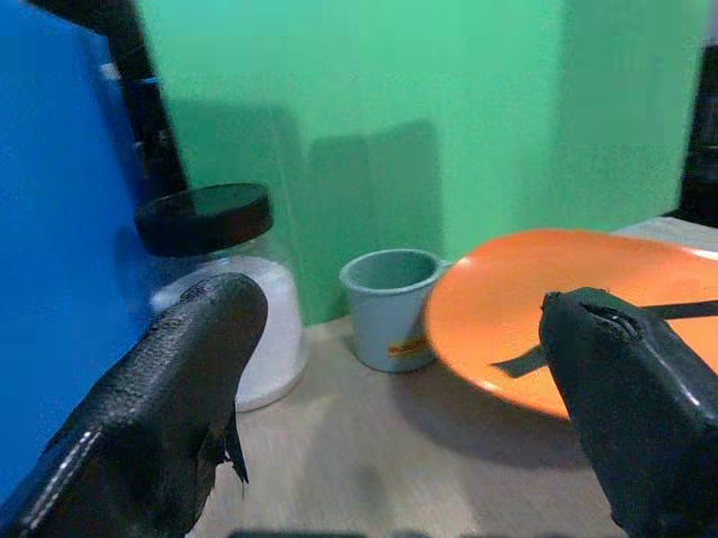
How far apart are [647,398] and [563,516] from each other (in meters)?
0.225

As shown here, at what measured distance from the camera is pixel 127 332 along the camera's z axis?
29.1 cm

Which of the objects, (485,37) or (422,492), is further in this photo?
(485,37)

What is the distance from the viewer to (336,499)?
10.83 inches

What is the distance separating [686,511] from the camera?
6.0cm

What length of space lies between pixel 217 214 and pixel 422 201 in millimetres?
228

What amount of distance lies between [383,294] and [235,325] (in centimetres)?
26.4

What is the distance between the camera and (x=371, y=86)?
40.3 cm

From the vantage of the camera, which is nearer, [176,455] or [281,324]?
[176,455]

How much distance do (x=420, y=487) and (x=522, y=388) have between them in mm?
96

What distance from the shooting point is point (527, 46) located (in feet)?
1.472

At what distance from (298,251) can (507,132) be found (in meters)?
0.248

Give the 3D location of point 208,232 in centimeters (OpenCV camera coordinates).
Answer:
(-9.9, -2.3, 29.4)

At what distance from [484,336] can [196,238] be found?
19.3 cm

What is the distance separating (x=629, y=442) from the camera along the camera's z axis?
7.0 cm

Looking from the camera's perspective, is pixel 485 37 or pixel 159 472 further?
pixel 485 37

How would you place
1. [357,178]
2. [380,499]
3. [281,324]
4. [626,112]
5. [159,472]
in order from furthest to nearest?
1. [626,112]
2. [357,178]
3. [281,324]
4. [380,499]
5. [159,472]

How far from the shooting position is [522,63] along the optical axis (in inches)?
17.80

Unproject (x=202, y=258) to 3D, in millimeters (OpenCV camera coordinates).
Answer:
(-107, -6, 305)

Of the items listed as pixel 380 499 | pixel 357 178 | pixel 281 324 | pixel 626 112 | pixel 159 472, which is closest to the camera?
pixel 159 472

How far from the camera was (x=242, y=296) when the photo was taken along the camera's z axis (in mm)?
90

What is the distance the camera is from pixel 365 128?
0.413 metres

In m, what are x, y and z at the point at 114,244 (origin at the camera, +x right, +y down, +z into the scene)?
(-0.163, -0.015, 0.300)
